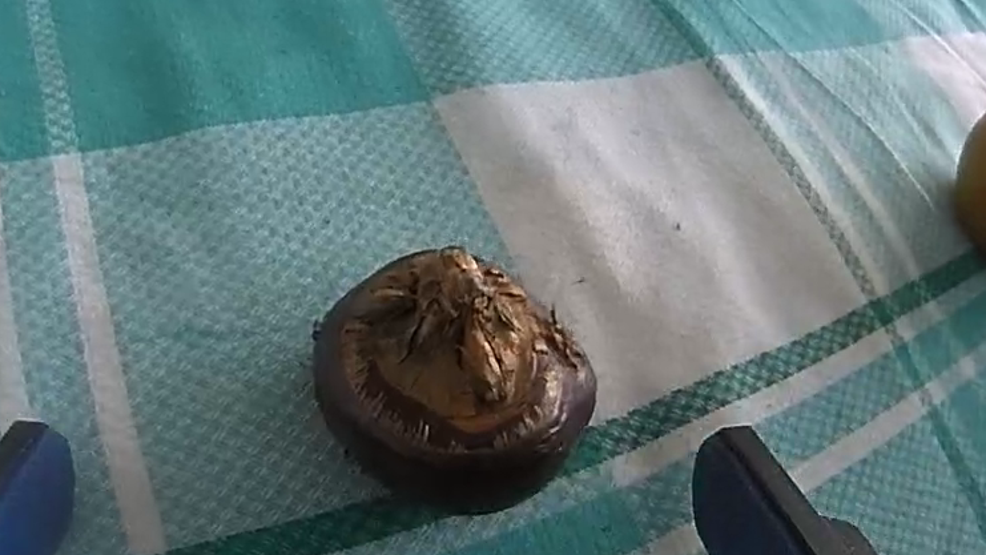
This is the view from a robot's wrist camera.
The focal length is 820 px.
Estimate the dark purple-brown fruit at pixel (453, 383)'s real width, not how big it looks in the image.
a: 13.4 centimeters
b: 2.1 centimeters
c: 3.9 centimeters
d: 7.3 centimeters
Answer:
c
